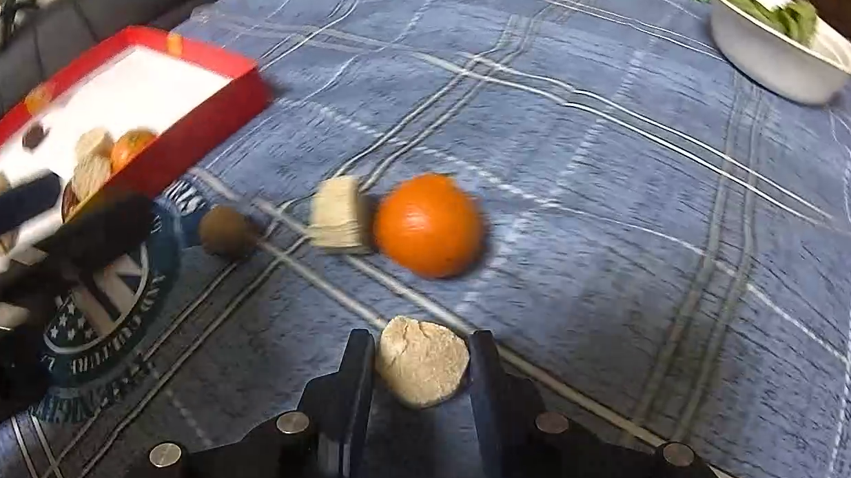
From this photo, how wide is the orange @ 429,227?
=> 35mm
